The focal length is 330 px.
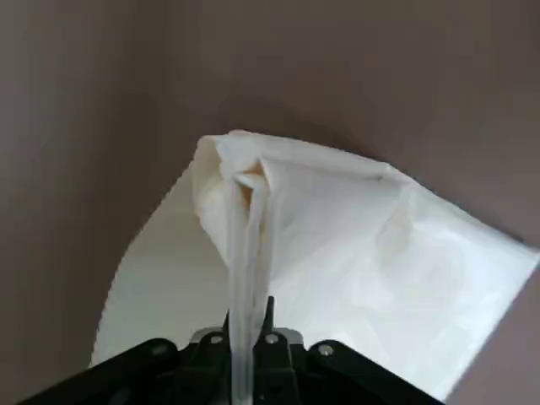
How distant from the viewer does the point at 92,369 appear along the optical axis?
0.094 metres

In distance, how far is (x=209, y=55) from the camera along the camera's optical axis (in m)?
0.237

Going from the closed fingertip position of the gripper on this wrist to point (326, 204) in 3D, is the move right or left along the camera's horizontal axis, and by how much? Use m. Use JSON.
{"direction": "right", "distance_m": 0.043}

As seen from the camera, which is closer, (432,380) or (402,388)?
(402,388)

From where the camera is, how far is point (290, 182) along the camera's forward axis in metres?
0.186

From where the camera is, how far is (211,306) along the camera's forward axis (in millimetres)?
225

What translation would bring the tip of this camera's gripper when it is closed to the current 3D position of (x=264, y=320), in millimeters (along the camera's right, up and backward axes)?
(6, 7, 29)

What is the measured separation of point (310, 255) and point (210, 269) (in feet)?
0.229

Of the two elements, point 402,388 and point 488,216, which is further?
point 488,216

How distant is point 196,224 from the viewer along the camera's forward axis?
0.762 feet

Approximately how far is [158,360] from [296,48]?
22.4 centimetres

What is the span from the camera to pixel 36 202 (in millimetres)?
250

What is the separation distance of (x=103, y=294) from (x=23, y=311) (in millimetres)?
66

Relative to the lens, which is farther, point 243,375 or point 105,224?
point 105,224

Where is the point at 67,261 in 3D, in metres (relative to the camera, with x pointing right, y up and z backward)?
(-0.164, -0.044, -0.262)

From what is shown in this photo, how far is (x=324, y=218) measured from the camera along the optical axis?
208 millimetres

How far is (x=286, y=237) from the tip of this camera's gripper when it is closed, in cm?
5.0

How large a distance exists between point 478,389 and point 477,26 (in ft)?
1.118

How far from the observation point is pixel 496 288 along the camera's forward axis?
26.8 centimetres

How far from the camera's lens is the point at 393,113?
260mm

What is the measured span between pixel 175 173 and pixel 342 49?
0.519ft

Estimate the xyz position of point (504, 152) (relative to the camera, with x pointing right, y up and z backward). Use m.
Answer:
(0.200, 0.047, -0.277)

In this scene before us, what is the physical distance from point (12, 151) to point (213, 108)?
0.151 meters

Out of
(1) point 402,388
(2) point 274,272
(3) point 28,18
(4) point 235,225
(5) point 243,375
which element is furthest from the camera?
(3) point 28,18

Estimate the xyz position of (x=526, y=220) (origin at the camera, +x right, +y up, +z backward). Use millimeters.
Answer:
(231, -12, -294)

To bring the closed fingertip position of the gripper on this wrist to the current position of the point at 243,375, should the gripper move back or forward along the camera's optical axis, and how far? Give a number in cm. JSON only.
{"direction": "back", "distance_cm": 4.4}

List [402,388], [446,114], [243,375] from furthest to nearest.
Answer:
[446,114]
[243,375]
[402,388]
